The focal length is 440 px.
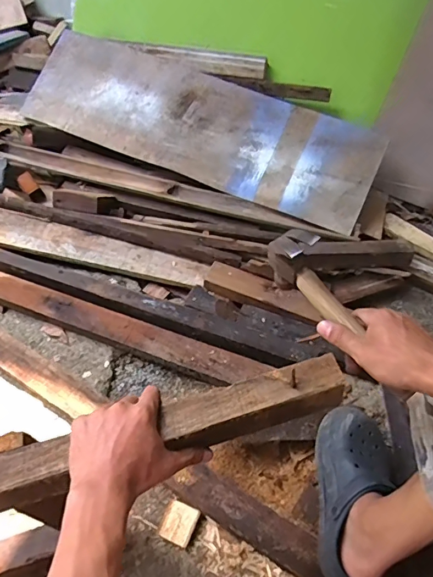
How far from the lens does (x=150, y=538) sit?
753mm

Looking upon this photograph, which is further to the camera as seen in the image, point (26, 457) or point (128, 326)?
point (128, 326)

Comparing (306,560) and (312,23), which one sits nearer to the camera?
(306,560)

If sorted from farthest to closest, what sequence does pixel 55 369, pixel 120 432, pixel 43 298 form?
pixel 43 298 → pixel 55 369 → pixel 120 432

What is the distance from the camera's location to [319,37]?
1.311 metres

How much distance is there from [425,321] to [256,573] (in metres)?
0.624

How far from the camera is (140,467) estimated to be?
16.32 inches

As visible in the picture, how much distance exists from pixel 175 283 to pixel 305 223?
1.129ft

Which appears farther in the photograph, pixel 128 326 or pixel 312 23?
pixel 312 23

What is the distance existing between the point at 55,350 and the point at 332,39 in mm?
1161

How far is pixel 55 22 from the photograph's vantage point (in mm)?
1526

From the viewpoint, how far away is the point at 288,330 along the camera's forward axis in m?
0.914

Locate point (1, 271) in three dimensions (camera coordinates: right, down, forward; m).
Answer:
(-0.488, -0.038, 1.000)

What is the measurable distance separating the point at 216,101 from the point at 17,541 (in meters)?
1.031

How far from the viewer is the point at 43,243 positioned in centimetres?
105.3

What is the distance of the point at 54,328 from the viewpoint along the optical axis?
3.156 feet

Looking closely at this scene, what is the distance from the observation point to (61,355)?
3.035 feet

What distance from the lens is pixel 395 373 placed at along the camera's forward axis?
1.367ft

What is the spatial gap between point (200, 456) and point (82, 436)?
0.410ft

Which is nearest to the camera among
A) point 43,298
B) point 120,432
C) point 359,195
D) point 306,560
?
point 120,432

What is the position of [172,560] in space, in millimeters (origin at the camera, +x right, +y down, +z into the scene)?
(-72, 451, 729)

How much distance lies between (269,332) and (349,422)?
246 millimetres

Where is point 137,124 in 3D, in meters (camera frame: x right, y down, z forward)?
(-0.205, -0.426, 1.142)
